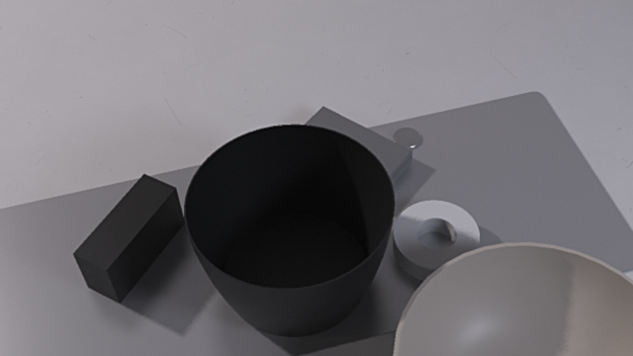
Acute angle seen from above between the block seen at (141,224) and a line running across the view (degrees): 61 deg
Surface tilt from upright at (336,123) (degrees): 90 deg
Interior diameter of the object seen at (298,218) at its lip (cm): 14.9 cm
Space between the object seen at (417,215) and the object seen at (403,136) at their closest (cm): 7.6 cm
